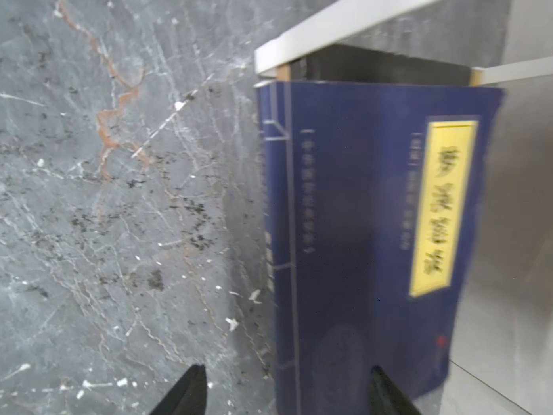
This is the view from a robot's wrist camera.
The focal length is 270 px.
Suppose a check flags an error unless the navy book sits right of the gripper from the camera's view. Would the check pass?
Yes.

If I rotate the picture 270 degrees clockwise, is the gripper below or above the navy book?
Below.

